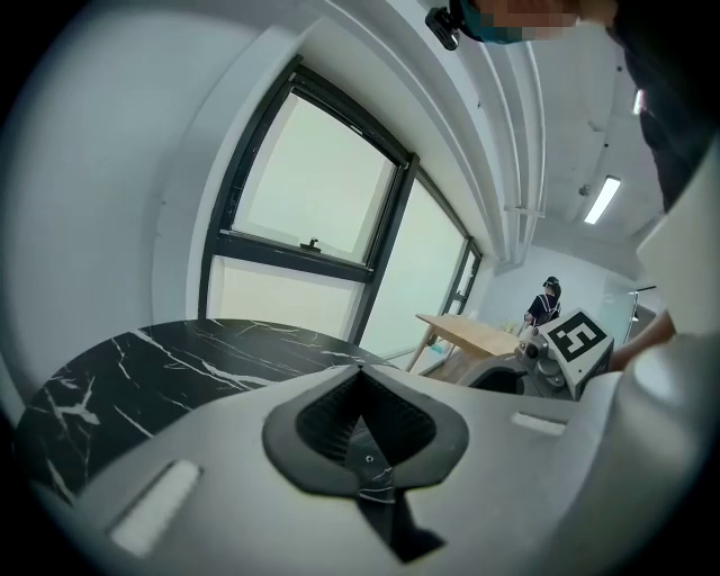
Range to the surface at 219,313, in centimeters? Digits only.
65.9
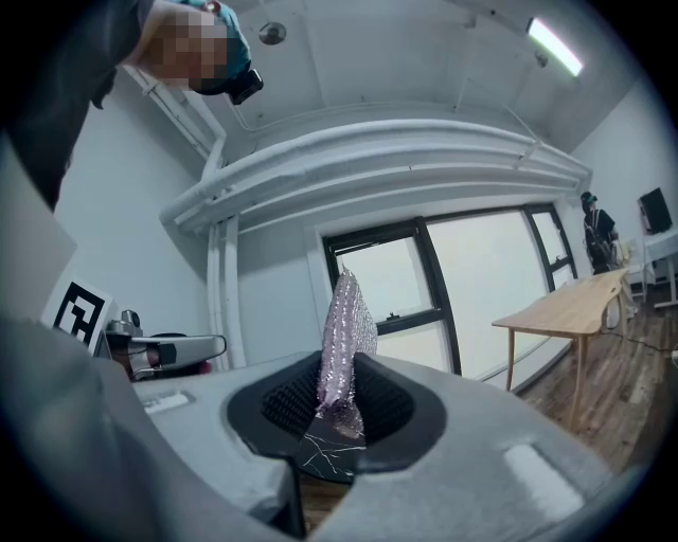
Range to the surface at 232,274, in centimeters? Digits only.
99.6
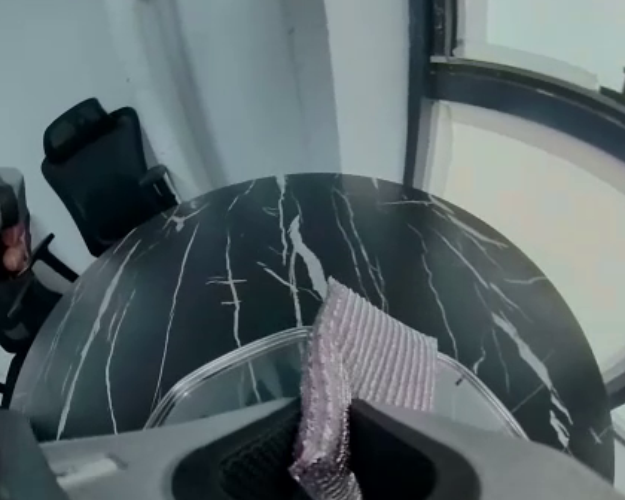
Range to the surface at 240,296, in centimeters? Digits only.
23.3
